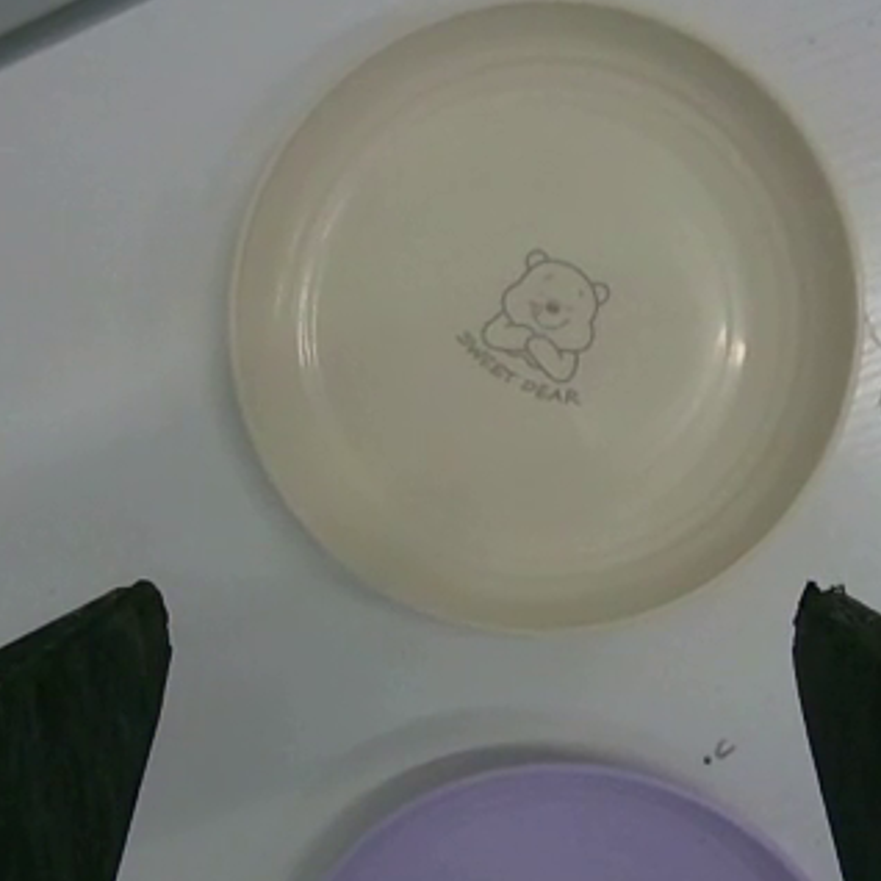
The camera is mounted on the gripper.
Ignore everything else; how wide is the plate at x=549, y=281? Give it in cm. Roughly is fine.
Around 20 cm, I'd say.
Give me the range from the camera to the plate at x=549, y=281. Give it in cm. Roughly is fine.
I'd say 36 cm.
